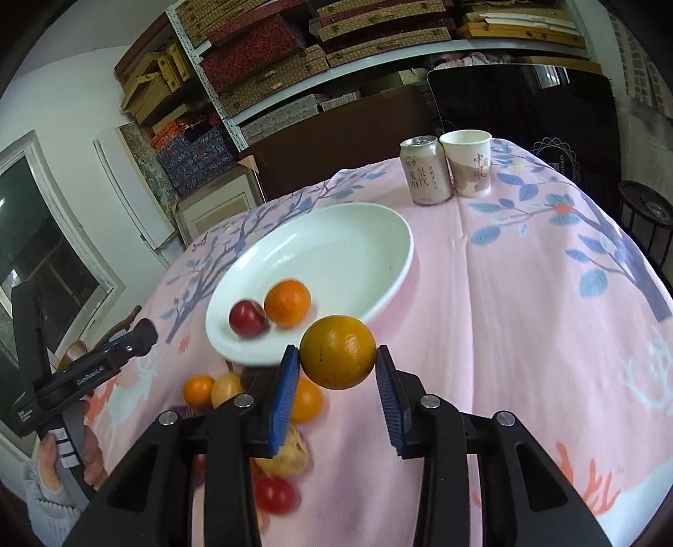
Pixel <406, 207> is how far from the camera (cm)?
36.3 cm from the camera.
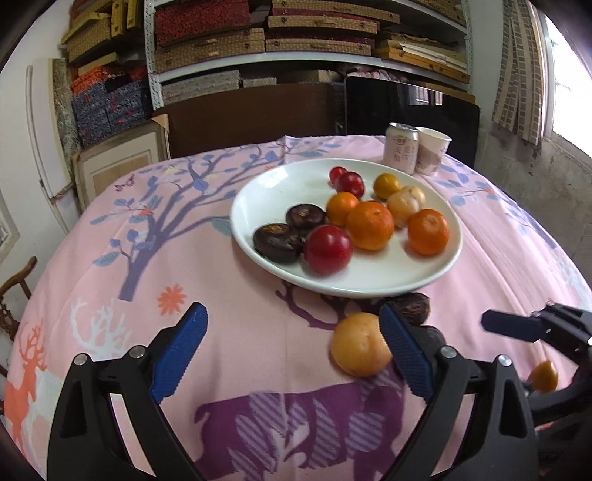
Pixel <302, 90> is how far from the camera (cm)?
91.1 cm from the camera.
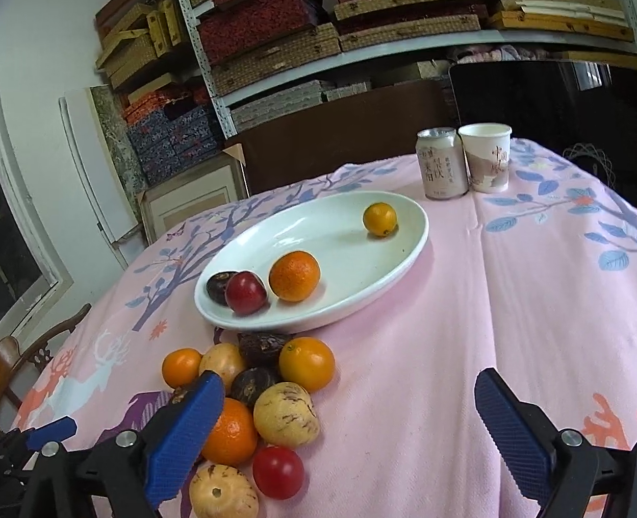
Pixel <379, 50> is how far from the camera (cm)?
97.5 cm from the camera.
